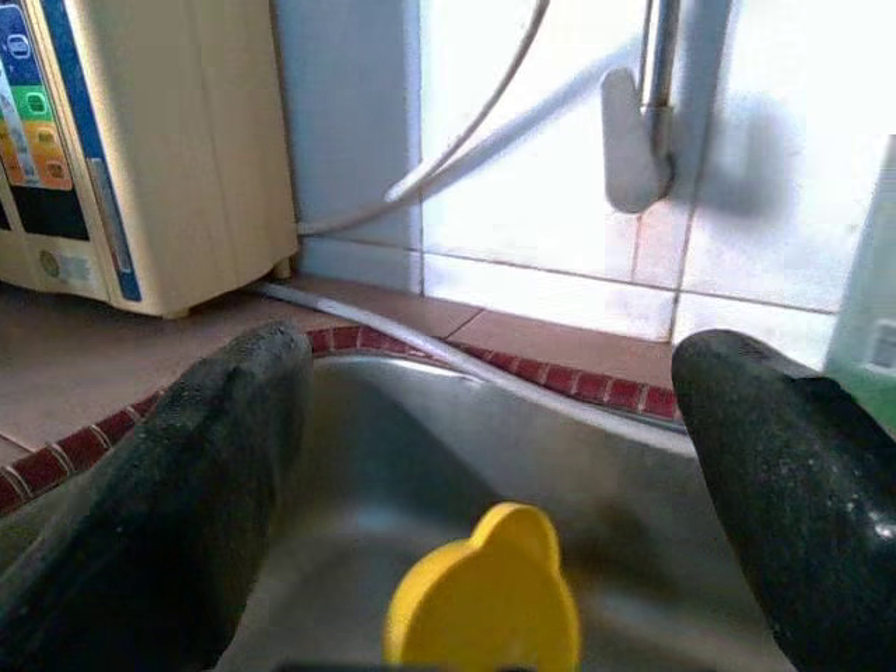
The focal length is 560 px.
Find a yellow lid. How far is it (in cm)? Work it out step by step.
Location: (483, 604)
Edges: (398, 586), (569, 586)
Span in the image = 569 - 398 = 171 px
Real span: about 9.2 cm
Depth = focal length * real span / span in the image = 560 * 9.2 / 171 = 30.1 cm
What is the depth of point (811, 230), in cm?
31.2
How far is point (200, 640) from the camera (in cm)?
6.2
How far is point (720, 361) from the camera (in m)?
0.088
